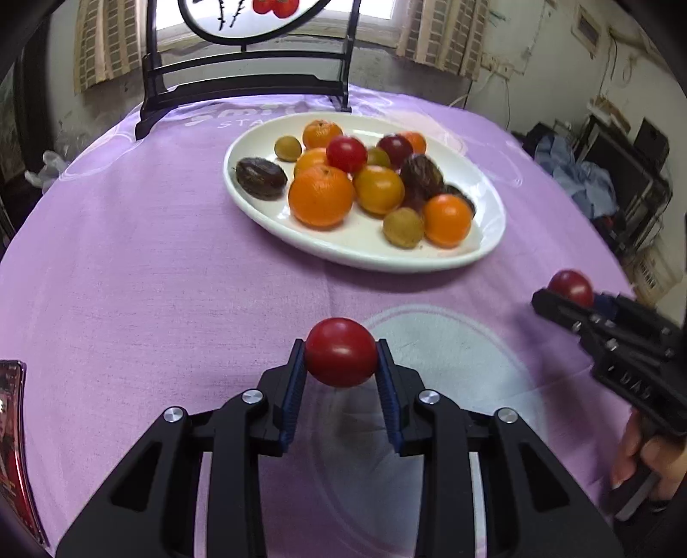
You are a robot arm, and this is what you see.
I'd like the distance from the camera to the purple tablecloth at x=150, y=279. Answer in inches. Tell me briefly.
Maybe 5.8 in.
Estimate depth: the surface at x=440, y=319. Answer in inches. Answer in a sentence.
I'd say 6.4 in.
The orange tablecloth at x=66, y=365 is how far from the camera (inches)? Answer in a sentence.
I can't answer that: there isn't an orange tablecloth in the photo.
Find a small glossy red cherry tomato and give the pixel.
x=340, y=352
